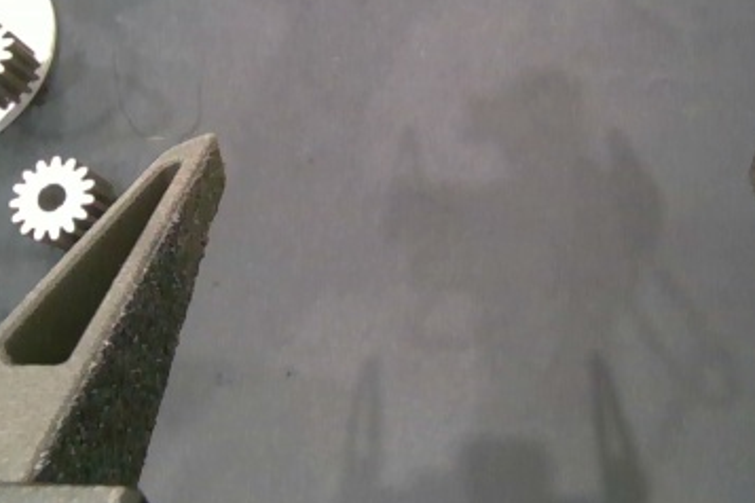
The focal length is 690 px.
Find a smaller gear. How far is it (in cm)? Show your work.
Location: (64, 195)
Edge pixels: (31, 237), (83, 165)
Size in the image = sqrt((83 - 31)**2 + (237 - 165)**2) = 89 px
Real size ~ 4.1 cm
Depth = focal length * real size / size in the image = 690 * 4.1 / 89 = 31.8 cm
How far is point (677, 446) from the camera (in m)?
0.302
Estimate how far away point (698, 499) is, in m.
0.295
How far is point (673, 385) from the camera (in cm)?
31.0
